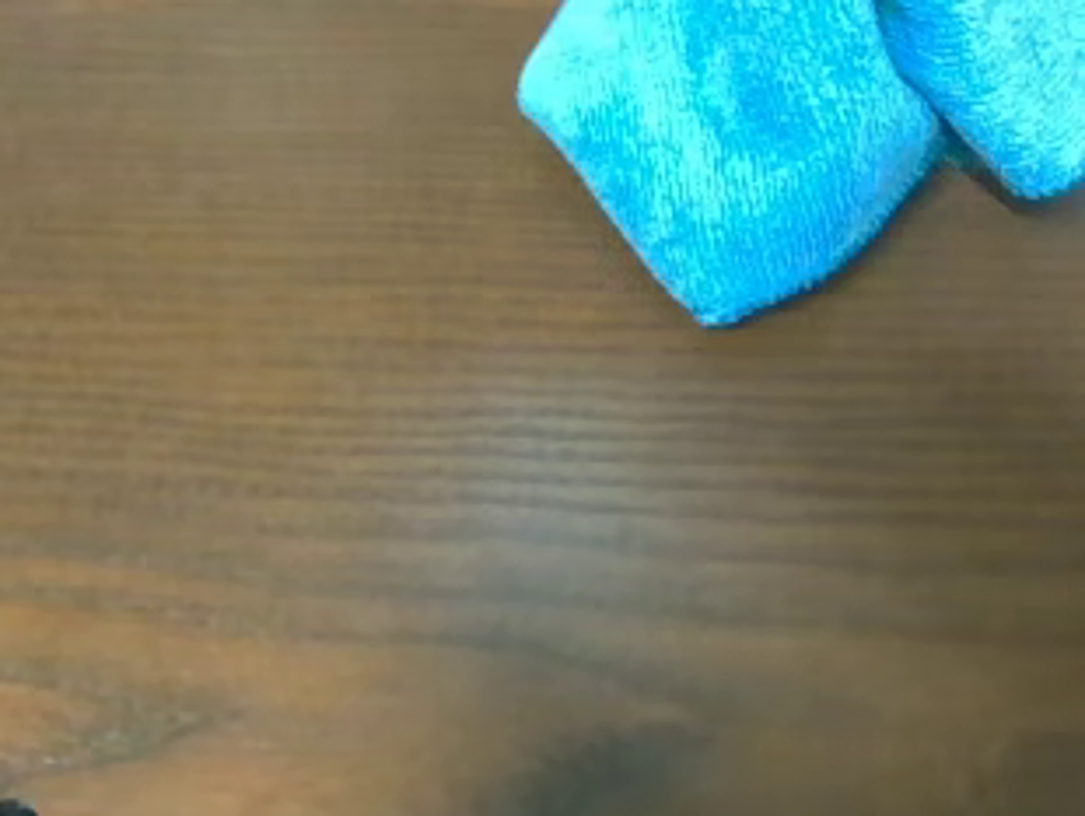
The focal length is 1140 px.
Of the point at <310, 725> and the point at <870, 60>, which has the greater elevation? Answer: the point at <870, 60>
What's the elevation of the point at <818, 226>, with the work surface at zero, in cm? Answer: 2.1 cm
